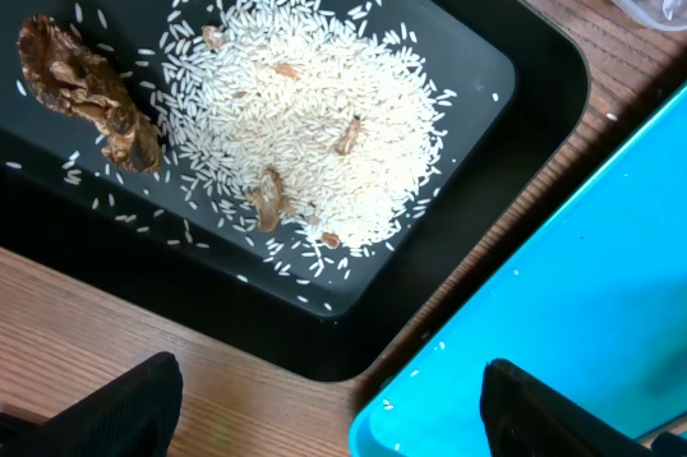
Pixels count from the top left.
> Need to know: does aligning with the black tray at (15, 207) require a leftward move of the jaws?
Yep.
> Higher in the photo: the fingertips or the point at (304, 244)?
The point at (304, 244) is higher in the photo.
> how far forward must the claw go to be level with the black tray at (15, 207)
Roughly 0.11 m ahead of the tips.
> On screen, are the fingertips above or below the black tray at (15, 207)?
In the image, the fingertips are below the black tray at (15, 207).
